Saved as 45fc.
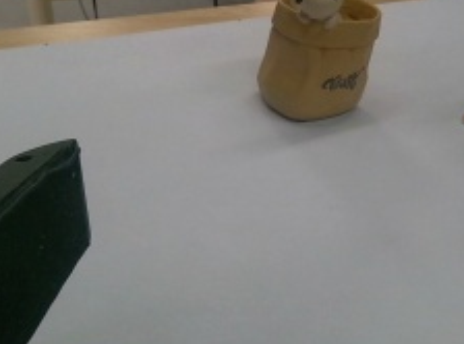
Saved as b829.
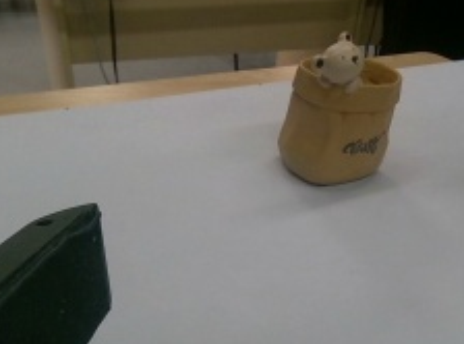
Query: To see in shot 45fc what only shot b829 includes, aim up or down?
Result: up
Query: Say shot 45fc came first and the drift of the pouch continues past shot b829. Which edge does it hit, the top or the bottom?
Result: the bottom
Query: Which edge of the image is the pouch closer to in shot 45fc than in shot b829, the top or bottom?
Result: top
